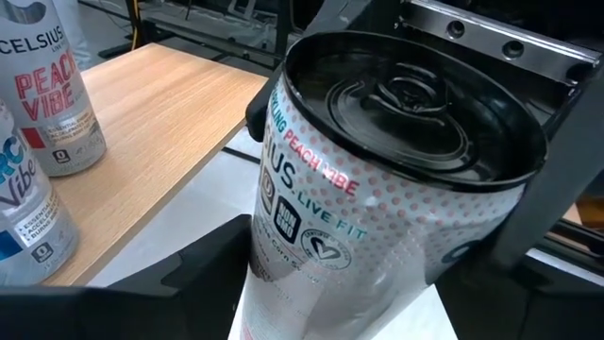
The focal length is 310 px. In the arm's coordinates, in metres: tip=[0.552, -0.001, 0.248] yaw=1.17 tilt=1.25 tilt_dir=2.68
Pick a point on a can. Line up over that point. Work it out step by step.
Can: at (378, 189)
Going straight down, the gripper lands at: (332, 226)
Gap right in the image ≈ -0.005 m (as if seen from straight overhead; perspective puts the point's pixel right of the landing spot)
Gap up in the image ≈ -0.032 m (as if seen from straight overhead; perspective puts the point's pixel above the landing spot)
Image right, in the arm's axes = (cos(yaw), sin(yaw)) = (cos(1.17), sin(1.17)) = (0.390, 0.921)
Image up, in the arm's axes = (-sin(yaw), cos(yaw)) = (-0.921, 0.390)
Move = gap right × image right + gap up × image up = -0.005 × (0.390, 0.921) + (-0.032) × (-0.921, 0.390) = (0.028, -0.017) m
Target = tip + move = (0.552, -0.001) + (0.028, -0.017) = (0.580, -0.018) m
Distance to move = √(0.028² + (-0.017)²) = 0.033 m
Lined up before the move (within 0.02 m)? 0.033 ≥ 0.02, so no
